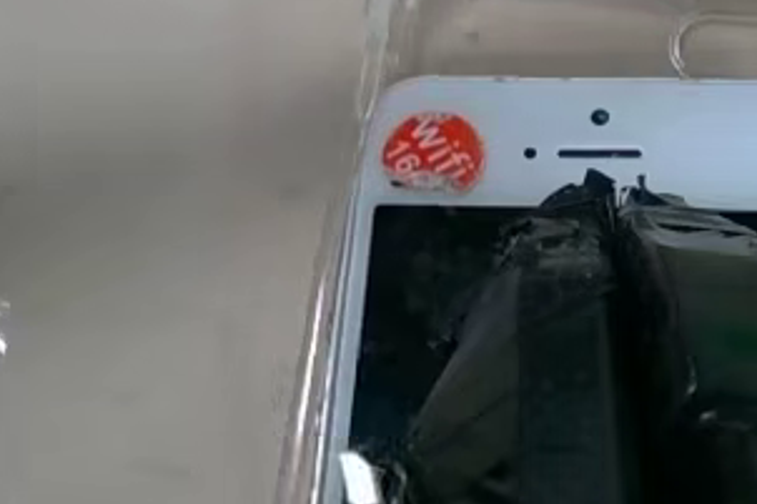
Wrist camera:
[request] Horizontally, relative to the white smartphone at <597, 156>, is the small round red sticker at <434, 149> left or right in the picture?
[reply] left
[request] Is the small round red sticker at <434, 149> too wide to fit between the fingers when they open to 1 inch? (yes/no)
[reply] no
